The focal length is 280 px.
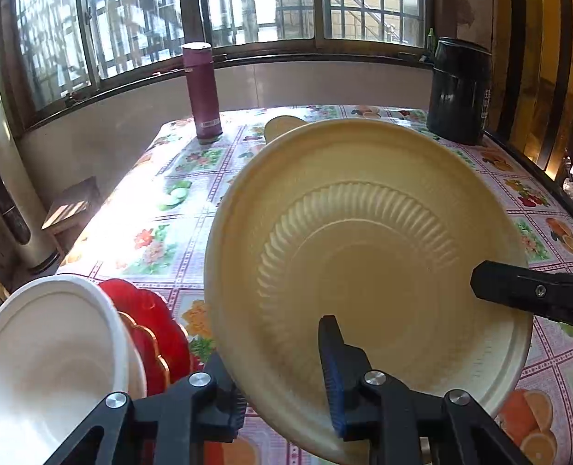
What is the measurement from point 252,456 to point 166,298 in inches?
6.99

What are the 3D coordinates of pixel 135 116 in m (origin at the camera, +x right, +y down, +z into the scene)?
(-0.795, -0.629, 1.266)

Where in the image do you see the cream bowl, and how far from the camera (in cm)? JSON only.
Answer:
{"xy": [365, 281], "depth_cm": 13.3}

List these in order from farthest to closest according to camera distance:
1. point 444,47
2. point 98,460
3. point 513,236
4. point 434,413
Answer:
point 444,47, point 513,236, point 434,413, point 98,460

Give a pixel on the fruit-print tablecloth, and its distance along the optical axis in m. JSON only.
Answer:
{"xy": [153, 234], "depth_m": 0.351}

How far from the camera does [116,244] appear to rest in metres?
0.34

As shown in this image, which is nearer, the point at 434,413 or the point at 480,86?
the point at 434,413

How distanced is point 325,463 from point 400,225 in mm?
163

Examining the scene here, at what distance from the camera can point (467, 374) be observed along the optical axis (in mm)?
98

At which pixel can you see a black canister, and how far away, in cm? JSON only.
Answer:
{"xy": [459, 91], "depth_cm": 47.1}

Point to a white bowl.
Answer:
[47, 373]

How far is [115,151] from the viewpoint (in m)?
1.37

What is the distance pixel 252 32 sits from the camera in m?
1.18

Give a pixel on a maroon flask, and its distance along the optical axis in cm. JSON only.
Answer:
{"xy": [203, 91], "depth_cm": 54.1}

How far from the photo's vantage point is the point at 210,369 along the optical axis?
0.08 metres

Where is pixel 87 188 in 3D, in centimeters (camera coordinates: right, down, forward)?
(-96.6, -22.8, 112.8)

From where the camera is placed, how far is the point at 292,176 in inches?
5.01

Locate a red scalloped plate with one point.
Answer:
[157, 329]

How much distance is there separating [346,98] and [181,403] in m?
1.43

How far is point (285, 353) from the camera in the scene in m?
0.10

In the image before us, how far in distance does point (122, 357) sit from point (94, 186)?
1423mm

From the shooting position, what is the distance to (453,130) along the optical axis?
20.93 inches

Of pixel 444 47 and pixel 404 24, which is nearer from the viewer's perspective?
pixel 444 47
